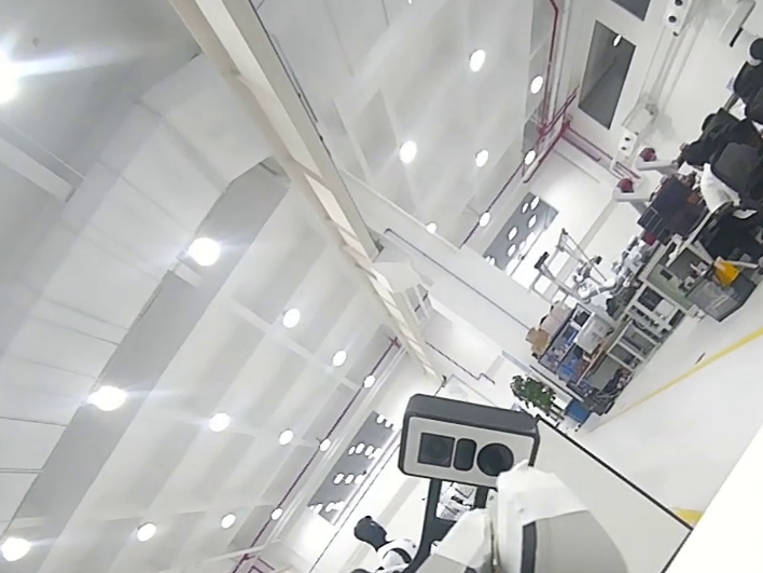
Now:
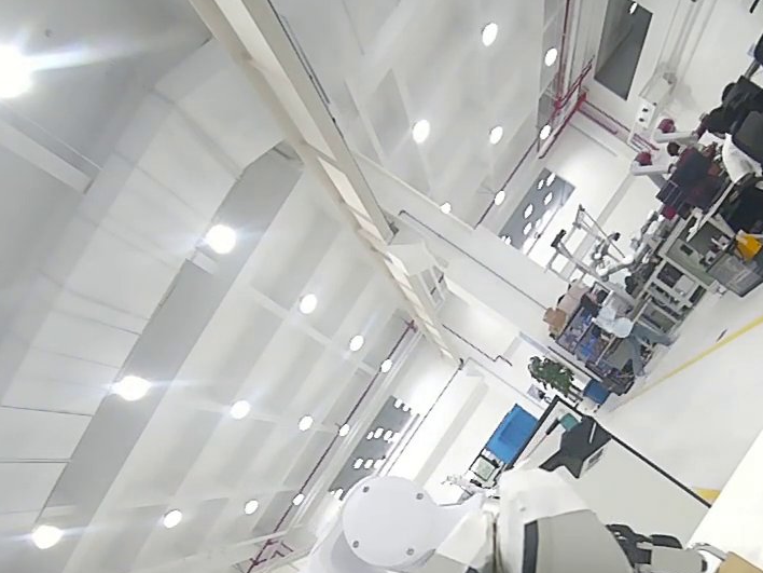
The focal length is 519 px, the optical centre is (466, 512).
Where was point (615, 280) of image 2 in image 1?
[597, 302]
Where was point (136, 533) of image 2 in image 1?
[108, 546]
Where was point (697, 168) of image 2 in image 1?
[677, 196]
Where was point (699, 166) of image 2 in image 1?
[679, 194]
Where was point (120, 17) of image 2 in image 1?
[108, 28]
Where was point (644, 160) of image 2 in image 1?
[626, 187]
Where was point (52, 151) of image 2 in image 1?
[34, 158]
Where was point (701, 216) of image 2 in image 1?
[680, 242]
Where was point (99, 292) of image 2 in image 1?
[78, 301]
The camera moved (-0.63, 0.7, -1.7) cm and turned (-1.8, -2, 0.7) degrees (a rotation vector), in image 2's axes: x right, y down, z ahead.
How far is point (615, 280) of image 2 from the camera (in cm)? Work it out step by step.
In image 1: (597, 302)
Lens distortion: small
Corrected for the turn = (597, 302) rotated by (1.8, 2, -0.7) degrees = (616, 279)
Disparity in x = 616 − 615 = 1 px, too small to triangulate
Estimated depth ≈ 593.5 cm
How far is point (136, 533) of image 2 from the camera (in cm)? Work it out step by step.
In image 1: (108, 546)
Lens distortion: too large to triangulate
Estimated depth ≈ 460.0 cm
